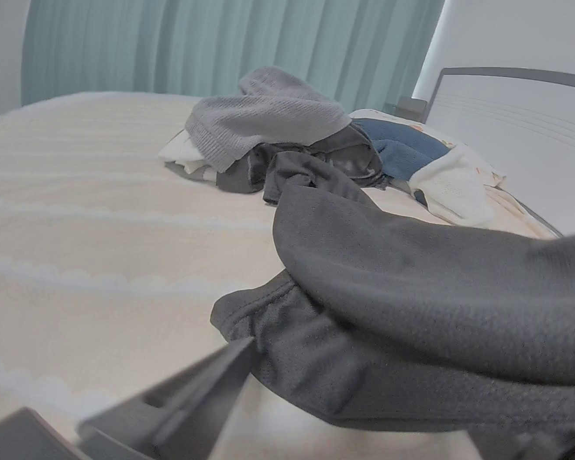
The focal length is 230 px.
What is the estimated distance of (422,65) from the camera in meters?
1.101

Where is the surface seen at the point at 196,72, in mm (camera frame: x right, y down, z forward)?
(-617, -969, 1242)

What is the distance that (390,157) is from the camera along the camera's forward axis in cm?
32.3

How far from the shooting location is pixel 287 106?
0.803 ft

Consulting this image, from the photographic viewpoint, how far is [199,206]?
21.6 cm

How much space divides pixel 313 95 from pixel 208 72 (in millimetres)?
1355

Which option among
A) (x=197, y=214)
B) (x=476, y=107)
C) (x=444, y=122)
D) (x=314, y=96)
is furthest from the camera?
(x=444, y=122)

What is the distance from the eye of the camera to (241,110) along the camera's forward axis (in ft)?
0.732

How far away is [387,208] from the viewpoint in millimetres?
282

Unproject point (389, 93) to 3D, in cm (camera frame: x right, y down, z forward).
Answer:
(65.3, -93.8, 128.1)

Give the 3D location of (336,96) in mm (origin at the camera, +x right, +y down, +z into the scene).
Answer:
(284, -864, 1308)

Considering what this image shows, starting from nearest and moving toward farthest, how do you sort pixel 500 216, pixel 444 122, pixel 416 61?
pixel 500 216 → pixel 444 122 → pixel 416 61

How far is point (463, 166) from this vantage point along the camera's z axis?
0.252 metres

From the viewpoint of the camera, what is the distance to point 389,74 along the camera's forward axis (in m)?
1.197

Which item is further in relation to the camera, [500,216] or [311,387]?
[500,216]

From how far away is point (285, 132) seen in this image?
0.262m

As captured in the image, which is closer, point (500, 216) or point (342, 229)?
point (342, 229)

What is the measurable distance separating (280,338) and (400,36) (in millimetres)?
1712

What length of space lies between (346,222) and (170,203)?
6.63 inches

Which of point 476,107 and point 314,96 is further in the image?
point 476,107

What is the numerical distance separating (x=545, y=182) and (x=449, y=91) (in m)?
0.713

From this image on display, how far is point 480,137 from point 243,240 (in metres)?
0.917

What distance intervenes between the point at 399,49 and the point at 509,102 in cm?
96.0
